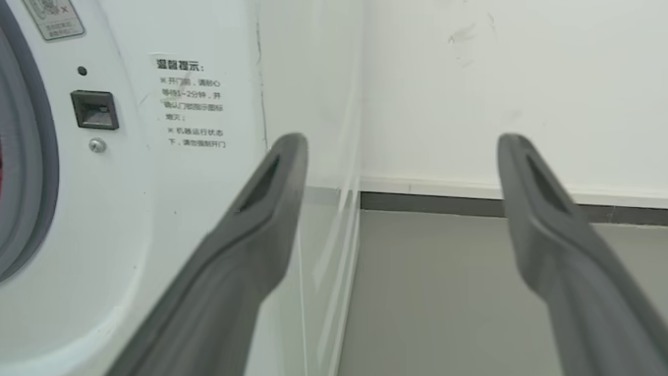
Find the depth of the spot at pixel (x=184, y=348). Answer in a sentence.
In camera coordinates, the spot at pixel (x=184, y=348) has a depth of 7cm.
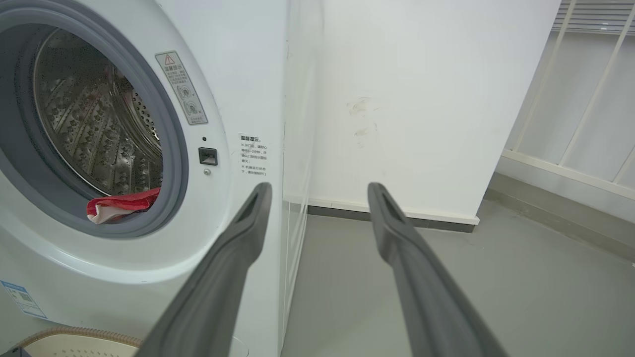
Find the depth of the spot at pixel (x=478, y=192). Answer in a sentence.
In camera coordinates, the spot at pixel (x=478, y=192) has a depth of 95cm.
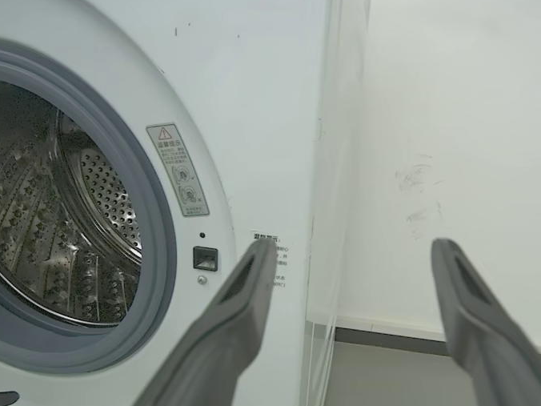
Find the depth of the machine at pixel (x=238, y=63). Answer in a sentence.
In camera coordinates, the machine at pixel (x=238, y=63) has a depth of 31cm.
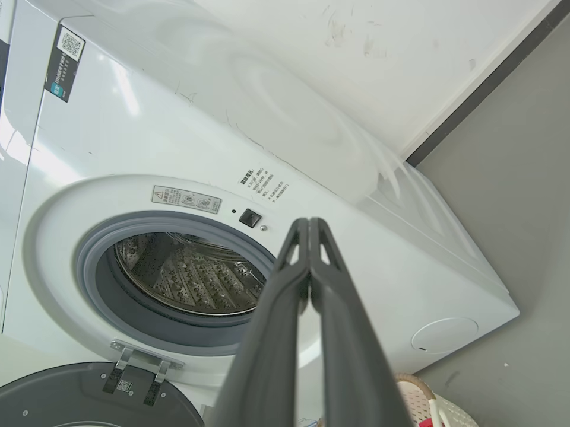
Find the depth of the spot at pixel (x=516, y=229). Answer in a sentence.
In camera coordinates, the spot at pixel (x=516, y=229) has a depth of 56cm.
